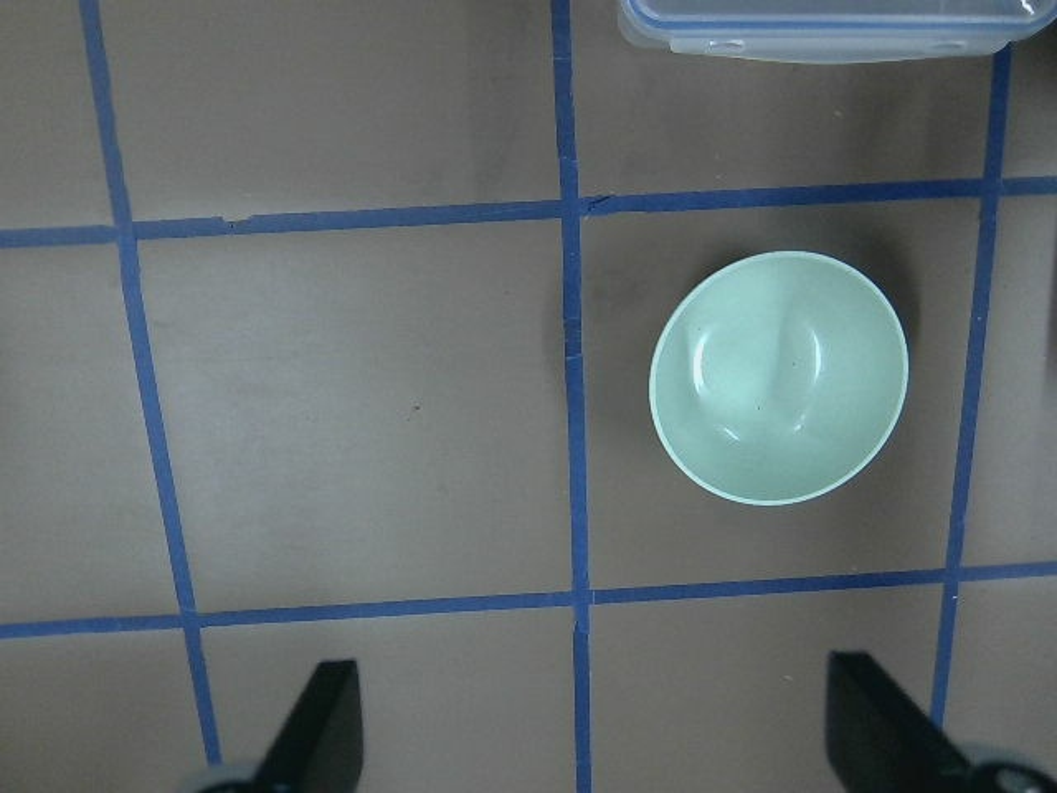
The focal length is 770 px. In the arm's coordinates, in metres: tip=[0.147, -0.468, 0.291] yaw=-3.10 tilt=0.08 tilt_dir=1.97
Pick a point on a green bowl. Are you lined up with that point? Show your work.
Green bowl: pixel (780, 372)
Spot straight below the gripper: (539, 402)
Gap right in the picture: about 0.141 m
Gap up in the picture: about 0.015 m
Picture right, in the arm's axes = (cos(yaw), sin(yaw)) = (cos(-3.10), sin(-3.10)) = (-0.999, -0.042)
Picture up, in the arm's axes = (-sin(yaw), cos(yaw)) = (0.042, -0.999)
Move = gap right * picture right + gap up * picture up = 0.141 * (-0.999, -0.042) + 0.015 * (0.042, -0.999) = (-0.140, -0.021) m
Goal = tip + move = (0.147, -0.468) + (-0.140, -0.021) = (0.007, -0.489) m
Length of the move = sqrt((-0.140)^2 + (-0.021)^2) = 0.142 m
Lined up (within 0.02 m)? 0.142 >= 0.02, so no
